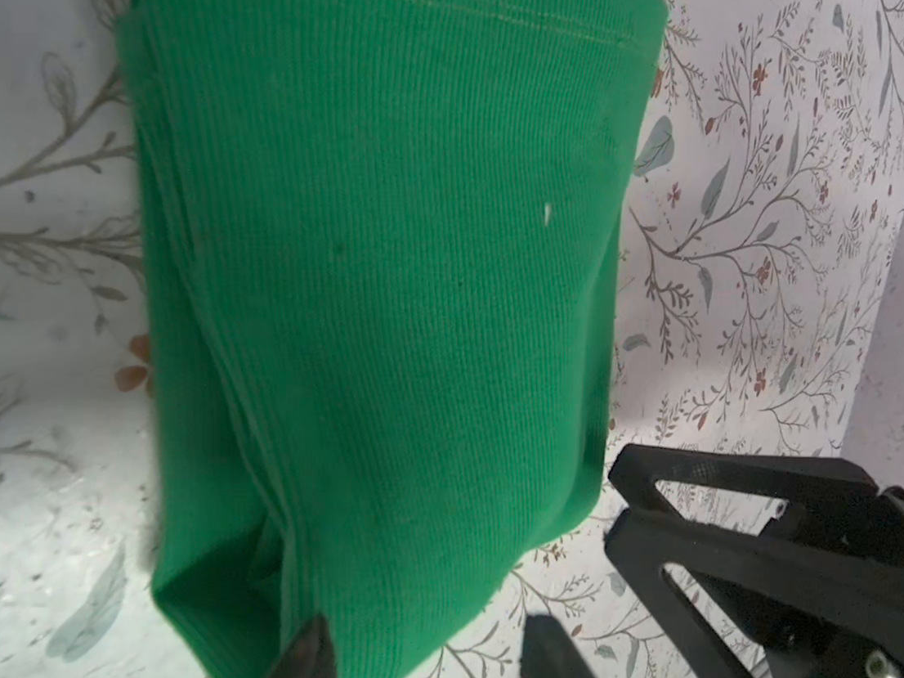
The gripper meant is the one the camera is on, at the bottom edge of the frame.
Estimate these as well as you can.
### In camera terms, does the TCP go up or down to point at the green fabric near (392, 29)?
up

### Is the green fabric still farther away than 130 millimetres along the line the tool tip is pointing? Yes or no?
no

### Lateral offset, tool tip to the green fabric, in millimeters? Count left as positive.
8

